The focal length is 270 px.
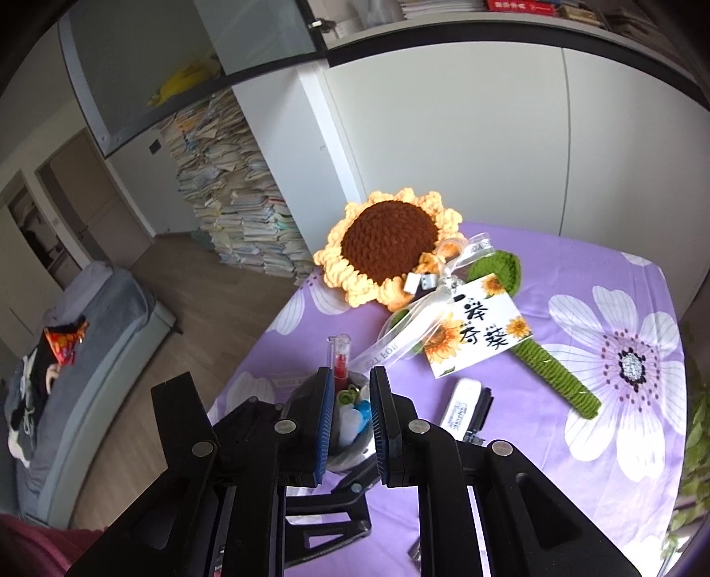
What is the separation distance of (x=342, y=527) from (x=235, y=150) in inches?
42.42

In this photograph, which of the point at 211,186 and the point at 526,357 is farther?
the point at 211,186

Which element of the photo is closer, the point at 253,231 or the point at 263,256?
the point at 253,231

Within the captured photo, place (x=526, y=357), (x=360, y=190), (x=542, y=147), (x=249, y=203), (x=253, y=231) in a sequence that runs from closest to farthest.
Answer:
(x=526, y=357) < (x=542, y=147) < (x=360, y=190) < (x=249, y=203) < (x=253, y=231)

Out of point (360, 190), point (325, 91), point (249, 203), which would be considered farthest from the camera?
point (249, 203)

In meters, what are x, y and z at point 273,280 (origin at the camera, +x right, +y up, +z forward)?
(-0.409, 0.120, 1.359)

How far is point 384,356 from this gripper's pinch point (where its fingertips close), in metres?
0.14

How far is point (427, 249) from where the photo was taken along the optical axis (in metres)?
0.32

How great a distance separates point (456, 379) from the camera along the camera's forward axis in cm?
25.4

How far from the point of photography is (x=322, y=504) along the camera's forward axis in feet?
0.44

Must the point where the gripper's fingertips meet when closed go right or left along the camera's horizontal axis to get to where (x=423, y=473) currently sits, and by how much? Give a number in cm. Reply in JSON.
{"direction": "right", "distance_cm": 1.8}

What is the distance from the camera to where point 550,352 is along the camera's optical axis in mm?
234

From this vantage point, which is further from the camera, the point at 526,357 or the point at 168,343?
the point at 168,343

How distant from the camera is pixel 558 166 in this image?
387 millimetres

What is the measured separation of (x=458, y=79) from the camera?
1.190 ft

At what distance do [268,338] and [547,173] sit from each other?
2.022 ft

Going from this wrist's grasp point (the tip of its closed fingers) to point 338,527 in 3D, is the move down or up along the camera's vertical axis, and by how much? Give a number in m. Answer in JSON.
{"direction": "down", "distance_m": 0.096}

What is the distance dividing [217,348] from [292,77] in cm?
112.0

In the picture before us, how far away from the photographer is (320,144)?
0.57 metres

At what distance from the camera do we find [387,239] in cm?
32.0

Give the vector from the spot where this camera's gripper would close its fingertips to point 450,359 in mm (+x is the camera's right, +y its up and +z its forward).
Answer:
(91, -16, 116)

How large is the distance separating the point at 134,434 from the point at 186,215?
6.393ft

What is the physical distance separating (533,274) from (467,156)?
1.103 ft

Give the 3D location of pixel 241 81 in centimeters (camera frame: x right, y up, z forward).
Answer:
(-19.5, 38.6, 33.0)

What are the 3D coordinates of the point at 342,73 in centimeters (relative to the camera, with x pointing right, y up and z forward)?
(-2.3, 51.3, 45.1)

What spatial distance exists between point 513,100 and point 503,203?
0.811 ft

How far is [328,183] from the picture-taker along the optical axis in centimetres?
66.2
